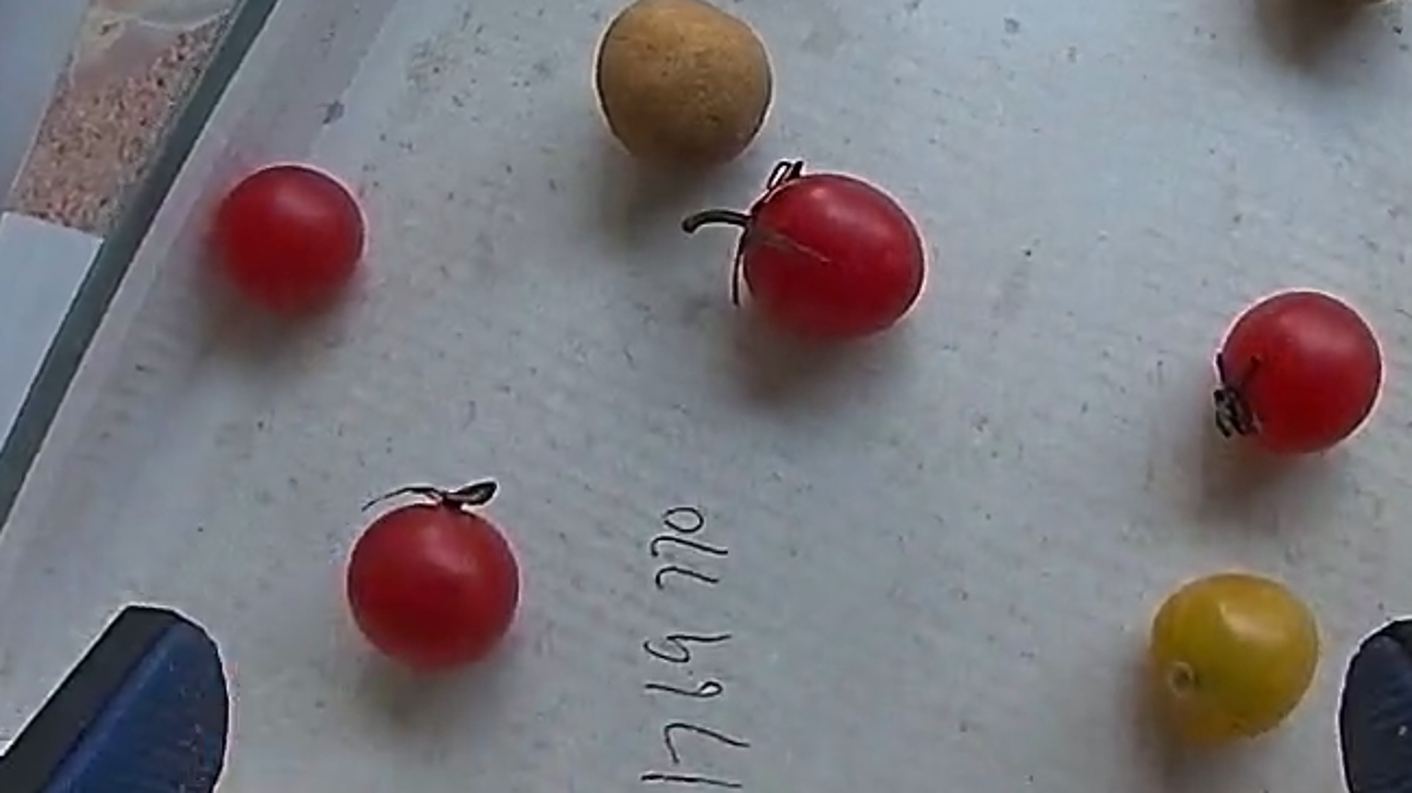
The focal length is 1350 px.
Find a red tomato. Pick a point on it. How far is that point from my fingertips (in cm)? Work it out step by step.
Where the fingertips would meet: pixel (773, 584), depth: about 13.1 cm
Red tomato: pixel (1301, 362), depth: about 16.2 cm
Ahead = object depth - fingertip depth = 16.2 - 13.1 = 3.1 cm
Right of the fingertips: about 6.7 cm
Down from the fingertips: about -1.8 cm
Distance = sqrt(ahead^2 + right^2 + down^2) = sqrt(3.1^2 + 6.7^2 + (-1.8)^2) = 7.6 cm
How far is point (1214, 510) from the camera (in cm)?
17.5
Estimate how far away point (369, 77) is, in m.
0.212
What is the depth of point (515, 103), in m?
0.206
